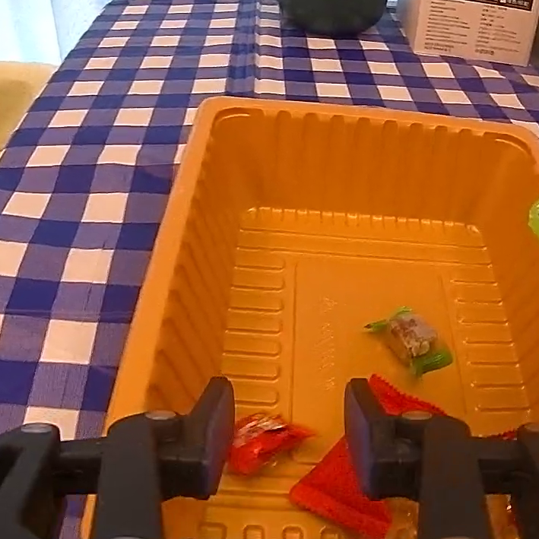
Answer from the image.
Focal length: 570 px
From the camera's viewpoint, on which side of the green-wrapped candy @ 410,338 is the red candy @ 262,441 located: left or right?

left

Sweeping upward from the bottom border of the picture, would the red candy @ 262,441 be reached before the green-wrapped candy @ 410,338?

yes

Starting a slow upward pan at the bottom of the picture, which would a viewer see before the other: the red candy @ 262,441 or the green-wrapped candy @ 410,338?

the red candy

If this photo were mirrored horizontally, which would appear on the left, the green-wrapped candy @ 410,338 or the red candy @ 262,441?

the green-wrapped candy

